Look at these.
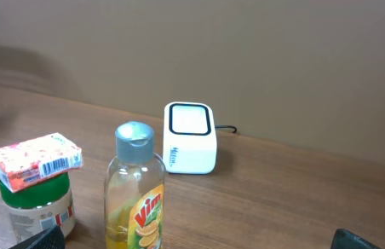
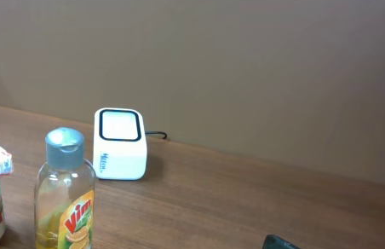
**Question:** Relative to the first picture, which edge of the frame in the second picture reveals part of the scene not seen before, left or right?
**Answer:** Right

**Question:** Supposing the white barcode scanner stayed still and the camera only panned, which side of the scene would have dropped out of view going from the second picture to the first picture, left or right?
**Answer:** Right

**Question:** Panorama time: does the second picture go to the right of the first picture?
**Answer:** Yes

